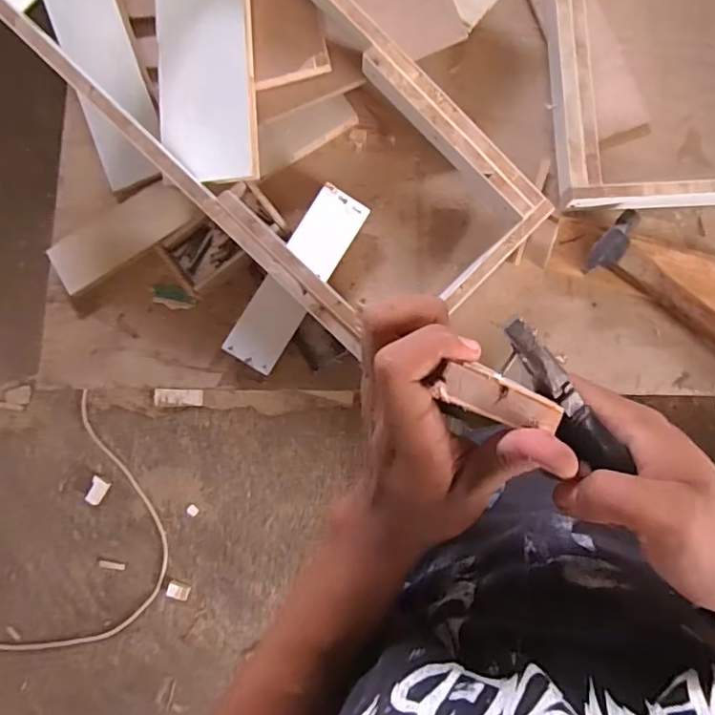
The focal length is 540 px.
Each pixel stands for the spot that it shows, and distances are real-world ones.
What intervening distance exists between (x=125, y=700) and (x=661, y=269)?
4.954 ft

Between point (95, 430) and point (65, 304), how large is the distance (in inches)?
32.98

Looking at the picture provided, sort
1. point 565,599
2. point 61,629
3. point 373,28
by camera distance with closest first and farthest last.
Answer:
point 565,599 < point 373,28 < point 61,629

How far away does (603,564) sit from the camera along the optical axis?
0.347m

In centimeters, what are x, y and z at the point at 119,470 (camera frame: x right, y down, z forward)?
(-59.4, 27.3, 144.1)

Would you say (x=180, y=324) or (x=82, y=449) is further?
(x=82, y=449)

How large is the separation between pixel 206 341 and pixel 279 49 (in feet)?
1.193

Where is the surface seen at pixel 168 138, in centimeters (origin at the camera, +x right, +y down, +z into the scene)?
(-22.9, -26.9, 64.6)

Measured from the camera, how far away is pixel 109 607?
4.644 ft

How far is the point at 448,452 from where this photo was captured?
0.882 feet

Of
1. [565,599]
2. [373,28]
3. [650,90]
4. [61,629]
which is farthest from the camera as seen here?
[61,629]

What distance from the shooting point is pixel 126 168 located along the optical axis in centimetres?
69.7

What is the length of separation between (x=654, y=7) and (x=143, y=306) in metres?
0.767

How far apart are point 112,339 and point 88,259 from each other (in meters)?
0.104

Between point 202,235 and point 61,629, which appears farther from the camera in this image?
point 61,629

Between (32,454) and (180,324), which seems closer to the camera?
(180,324)

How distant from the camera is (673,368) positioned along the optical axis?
2.043 feet

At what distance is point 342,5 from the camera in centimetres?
54.1

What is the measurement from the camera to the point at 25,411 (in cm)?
143.2

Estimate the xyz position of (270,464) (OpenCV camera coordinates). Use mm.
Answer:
(-220, 266, 1446)

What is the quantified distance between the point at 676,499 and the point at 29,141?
5.486ft

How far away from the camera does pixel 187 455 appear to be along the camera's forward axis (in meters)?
1.421

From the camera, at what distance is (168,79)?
627mm
